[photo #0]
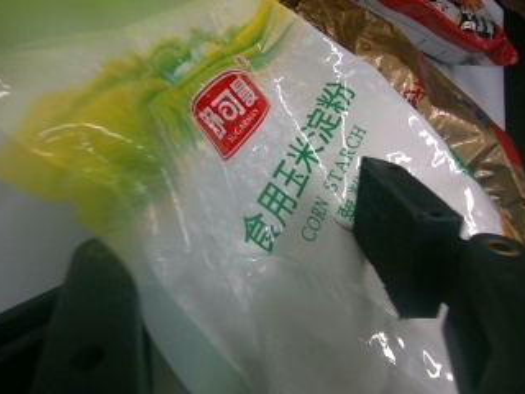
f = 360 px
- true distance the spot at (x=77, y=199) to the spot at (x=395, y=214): 80 millimeters
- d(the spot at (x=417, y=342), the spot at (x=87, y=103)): 109 millimeters
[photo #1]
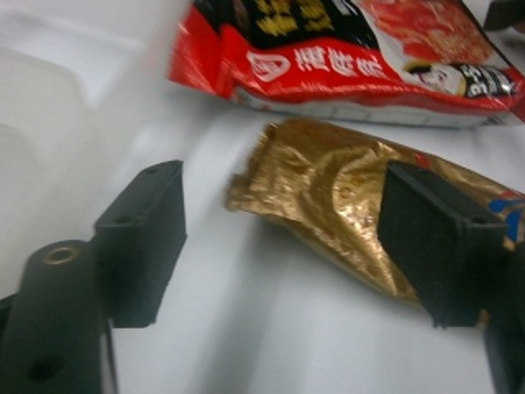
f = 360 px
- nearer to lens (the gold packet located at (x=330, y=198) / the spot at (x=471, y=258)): the spot at (x=471, y=258)
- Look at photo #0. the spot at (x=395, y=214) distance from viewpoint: 81 millimeters
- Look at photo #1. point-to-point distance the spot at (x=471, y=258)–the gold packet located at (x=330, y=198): 83 millimeters
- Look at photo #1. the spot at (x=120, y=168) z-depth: 179 millimeters
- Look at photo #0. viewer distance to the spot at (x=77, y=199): 93 millimeters
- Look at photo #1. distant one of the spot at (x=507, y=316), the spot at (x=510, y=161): the spot at (x=510, y=161)
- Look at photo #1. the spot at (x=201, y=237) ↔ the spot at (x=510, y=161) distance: 213 millimeters
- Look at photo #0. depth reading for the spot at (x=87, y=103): 97 millimeters
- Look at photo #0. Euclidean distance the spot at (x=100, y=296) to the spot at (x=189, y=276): 27 millimeters
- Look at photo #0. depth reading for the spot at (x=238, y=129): 96 millimeters
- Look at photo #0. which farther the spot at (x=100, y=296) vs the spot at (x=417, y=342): the spot at (x=417, y=342)
